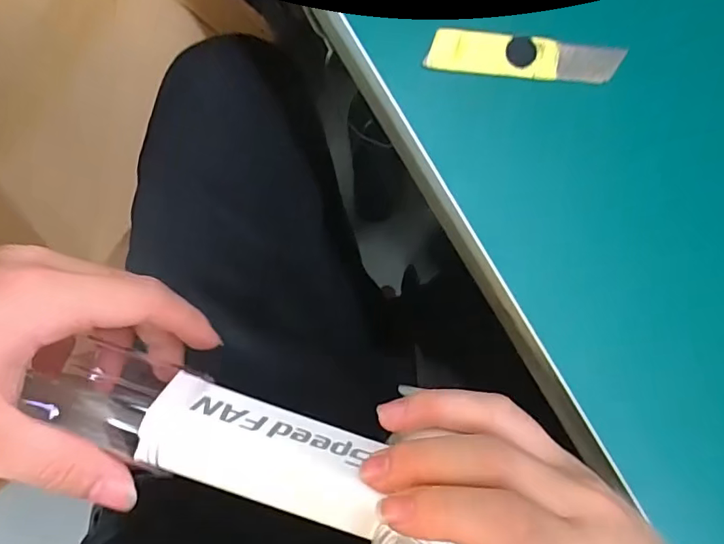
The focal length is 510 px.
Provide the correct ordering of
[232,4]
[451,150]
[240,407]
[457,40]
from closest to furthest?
[240,407]
[457,40]
[232,4]
[451,150]

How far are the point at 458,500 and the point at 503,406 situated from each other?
0.168 ft

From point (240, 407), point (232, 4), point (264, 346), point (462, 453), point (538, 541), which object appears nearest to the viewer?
point (538, 541)

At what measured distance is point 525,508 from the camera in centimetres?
16.4

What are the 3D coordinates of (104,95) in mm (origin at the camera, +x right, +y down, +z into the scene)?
(-272, -187, 539)

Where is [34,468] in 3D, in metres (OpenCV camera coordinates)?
(-0.113, 0.068, 0.177)

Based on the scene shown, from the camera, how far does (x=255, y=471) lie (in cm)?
19.6

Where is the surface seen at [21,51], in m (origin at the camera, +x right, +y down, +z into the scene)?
(-0.350, -0.226, 0.525)

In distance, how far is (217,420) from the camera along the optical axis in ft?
0.646

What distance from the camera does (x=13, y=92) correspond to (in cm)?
52.7

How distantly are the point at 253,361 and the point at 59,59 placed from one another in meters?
0.394

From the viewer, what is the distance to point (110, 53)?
534 millimetres

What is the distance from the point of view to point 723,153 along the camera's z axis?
701 millimetres

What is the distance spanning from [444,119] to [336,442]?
78.0cm

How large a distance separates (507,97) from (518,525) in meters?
0.814

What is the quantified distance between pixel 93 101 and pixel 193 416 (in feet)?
1.539

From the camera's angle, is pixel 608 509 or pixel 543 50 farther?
pixel 543 50

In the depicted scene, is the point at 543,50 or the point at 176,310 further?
the point at 543,50

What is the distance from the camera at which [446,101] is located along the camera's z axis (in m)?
0.873

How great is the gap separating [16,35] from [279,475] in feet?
1.831

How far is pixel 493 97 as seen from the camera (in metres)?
0.852

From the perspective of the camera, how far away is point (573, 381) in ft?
2.916

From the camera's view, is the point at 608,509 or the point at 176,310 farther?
the point at 176,310
